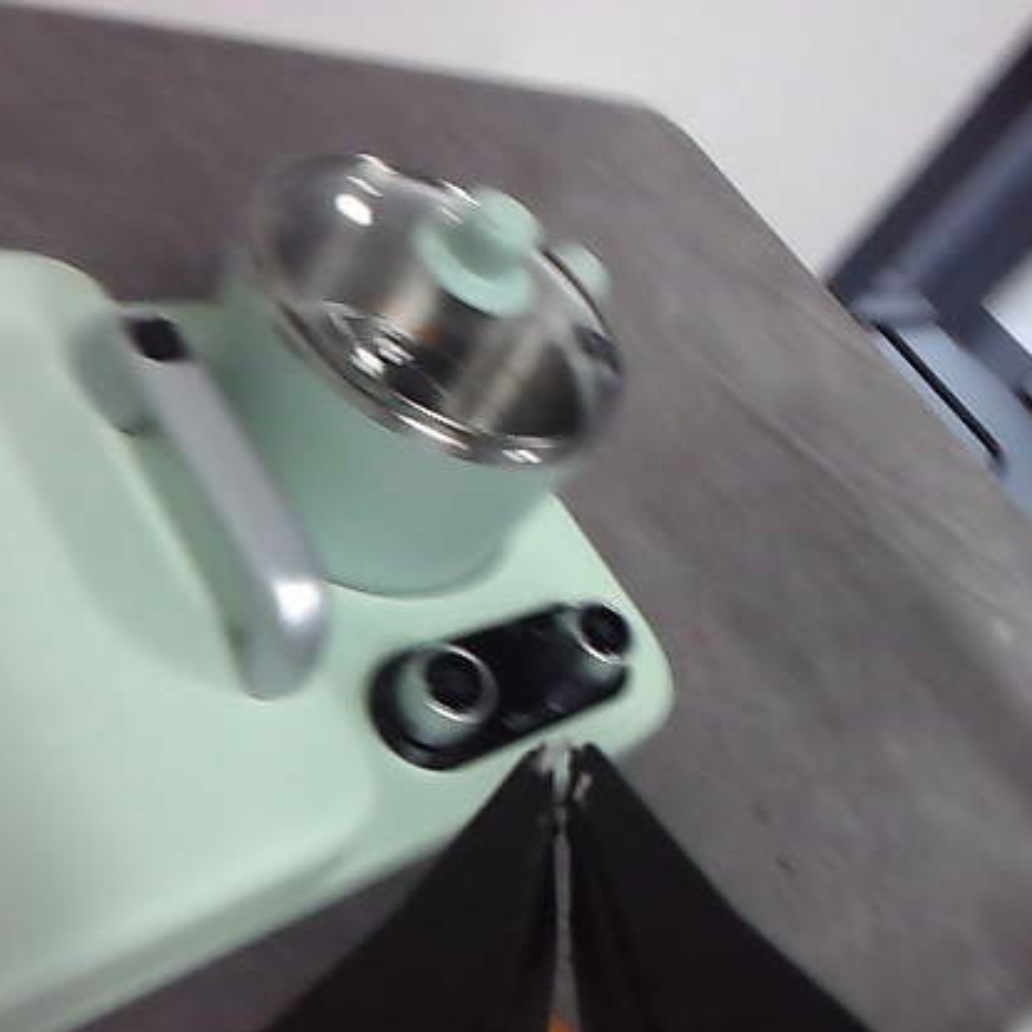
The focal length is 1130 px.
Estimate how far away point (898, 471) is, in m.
0.885
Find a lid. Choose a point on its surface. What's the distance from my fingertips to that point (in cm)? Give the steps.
Where the fingertips would meet: at (569, 784), depth ~ 12.3 cm
Lid: at (419, 287), depth ~ 43.0 cm
Forward = object depth - fingertip depth = 43.0 - 12.3 = 30.7 cm
Right of the fingertips ~ -5.5 cm
Down from the fingertips ~ -11.6 cm
Total distance = sqrt(forward**2 + right**2 + down**2) = sqrt(30.7**2 + (-5.5)**2 + (-11.6)**2) = 33.3 cm
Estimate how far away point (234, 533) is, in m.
0.336
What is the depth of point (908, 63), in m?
1.353
